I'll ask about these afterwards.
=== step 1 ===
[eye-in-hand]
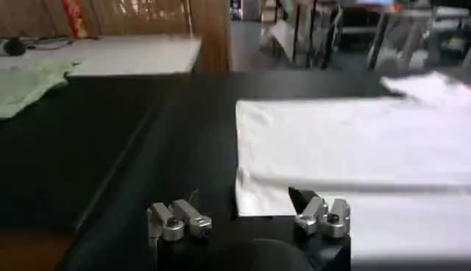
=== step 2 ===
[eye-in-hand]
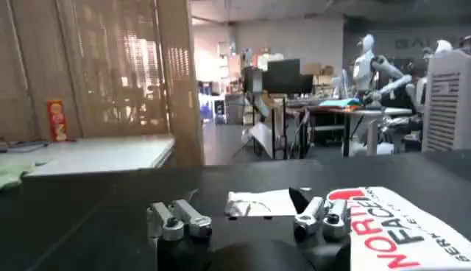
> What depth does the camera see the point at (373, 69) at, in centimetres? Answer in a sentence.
The point at (373, 69) sits about 291.4 cm away.
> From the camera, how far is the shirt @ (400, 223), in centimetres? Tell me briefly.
35.1 cm or so.
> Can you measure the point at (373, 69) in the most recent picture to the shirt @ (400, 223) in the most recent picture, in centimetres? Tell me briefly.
Roughly 308.0 cm.
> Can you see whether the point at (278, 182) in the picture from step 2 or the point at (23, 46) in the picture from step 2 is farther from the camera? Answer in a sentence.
The point at (23, 46) in the picture from step 2 is the more distant one.
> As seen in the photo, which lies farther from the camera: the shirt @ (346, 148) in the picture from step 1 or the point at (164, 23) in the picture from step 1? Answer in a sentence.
The point at (164, 23) in the picture from step 1 is the farther one.
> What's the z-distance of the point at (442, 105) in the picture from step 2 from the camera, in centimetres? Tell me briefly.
Approximately 141.5 cm.
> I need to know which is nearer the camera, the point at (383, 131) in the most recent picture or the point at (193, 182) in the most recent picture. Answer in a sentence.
The point at (193, 182) in the most recent picture is closer.
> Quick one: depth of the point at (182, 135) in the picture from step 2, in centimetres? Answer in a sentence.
It's roughly 124.7 cm from the lens.
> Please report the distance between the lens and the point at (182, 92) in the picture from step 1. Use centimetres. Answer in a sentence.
Its depth is about 60.0 cm.
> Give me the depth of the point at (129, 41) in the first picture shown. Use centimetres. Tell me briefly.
114.0 cm, roughly.
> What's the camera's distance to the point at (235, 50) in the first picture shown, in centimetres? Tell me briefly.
Looks like 407.3 cm.
